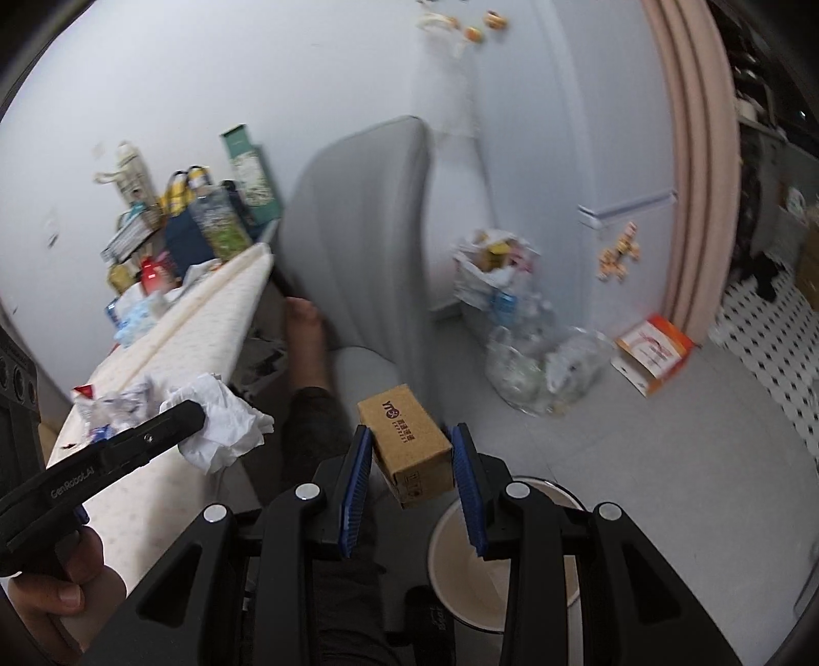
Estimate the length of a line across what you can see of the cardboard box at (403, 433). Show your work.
True span ≈ 5.3 cm
Edges: (383, 391), (435, 498)
Span in pixels = √((435 - 383)² + (498 - 391)²) = 119 px
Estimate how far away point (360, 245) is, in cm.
56.1
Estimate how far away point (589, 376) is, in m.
0.824
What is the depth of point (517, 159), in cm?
77.4
